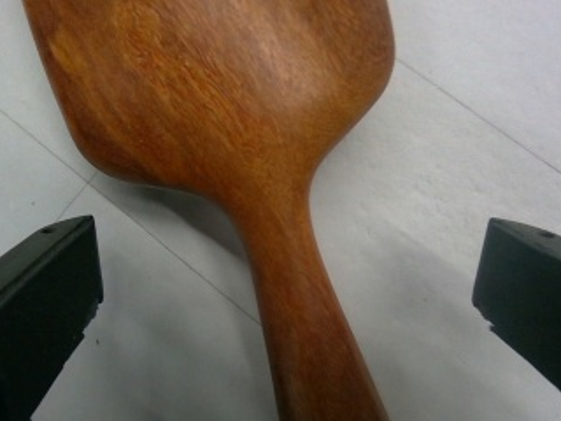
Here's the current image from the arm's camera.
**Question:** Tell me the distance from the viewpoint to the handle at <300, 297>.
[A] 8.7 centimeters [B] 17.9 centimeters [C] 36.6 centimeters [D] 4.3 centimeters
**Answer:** A

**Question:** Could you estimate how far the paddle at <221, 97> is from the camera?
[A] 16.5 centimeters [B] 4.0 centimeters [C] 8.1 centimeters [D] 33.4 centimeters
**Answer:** C

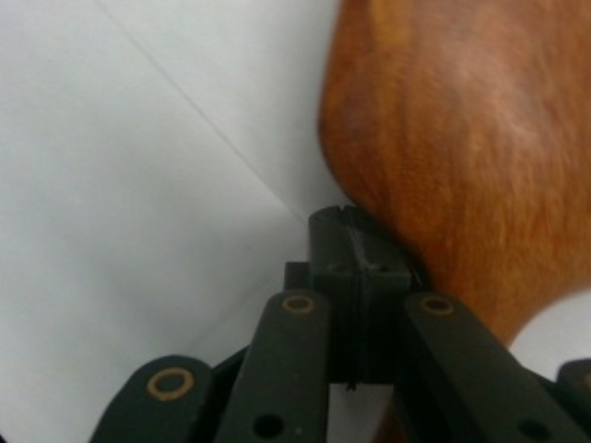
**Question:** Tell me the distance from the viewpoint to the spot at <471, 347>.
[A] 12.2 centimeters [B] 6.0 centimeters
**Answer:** B

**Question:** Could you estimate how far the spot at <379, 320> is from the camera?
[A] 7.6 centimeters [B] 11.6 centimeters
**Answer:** A

